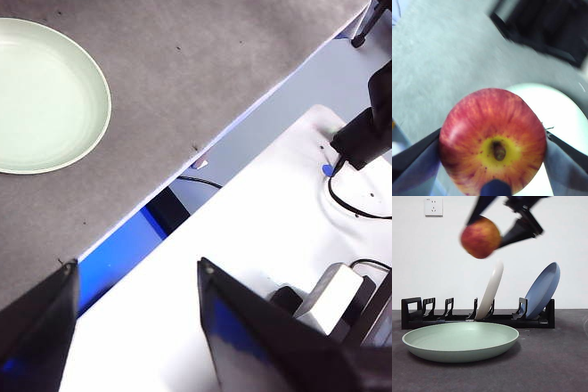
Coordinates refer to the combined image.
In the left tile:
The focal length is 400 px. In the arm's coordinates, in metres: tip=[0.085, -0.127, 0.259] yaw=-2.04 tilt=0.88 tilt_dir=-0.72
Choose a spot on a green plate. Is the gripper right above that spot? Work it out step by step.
Green plate: at (12, 95)
Where the gripper would land: (52, 356)
Offset right in the image ≈ -0.070 m
Offset up in the image ≈ 0.263 m
Image right, in the arm's axes = (cos(yaw), sin(yaw)) = (cos(-2.04), sin(-2.04)) = (-0.452, -0.892)
Image up, in the arm's axes = (-sin(yaw), cos(yaw)) = (0.892, -0.452)
Move = offset right × image right + offset up × image up = -0.070 × (-0.452, -0.892) + 0.263 × (0.892, -0.452) = (0.266, -0.056) m
New position = tip + move = (0.085, -0.127) + (0.266, -0.056) = (0.351, -0.183) m
Length of the move = √(0.266² + (-0.056)²) = 0.272 m
Lined up (within 0.02 m)? 0.272 ≥ 0.02, so no
